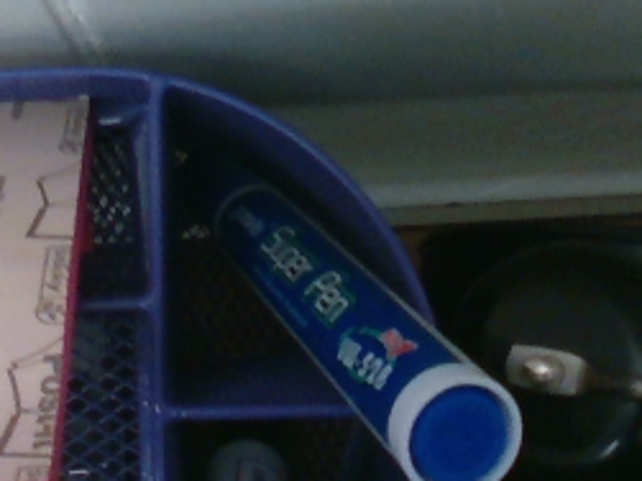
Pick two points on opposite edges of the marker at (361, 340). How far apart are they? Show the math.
Real span ≈ 1.6 cm
Endpoints: (328, 374), (402, 300)
Span in pixels = √((402 - 328)² + (374 - 300)²) = 105 px
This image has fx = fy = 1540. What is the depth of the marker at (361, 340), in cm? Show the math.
Depth = focal length × real span / span in pixels = 1540 × 1.6 / 105 = 23.5 cm
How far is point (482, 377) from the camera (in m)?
0.208
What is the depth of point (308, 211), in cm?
28.7
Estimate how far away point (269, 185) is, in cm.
30.0
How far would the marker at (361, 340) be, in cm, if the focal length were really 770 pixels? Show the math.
Depth = focal length × real span / span in pixels = 770 × 1.6 / 105 = 11.7 cm
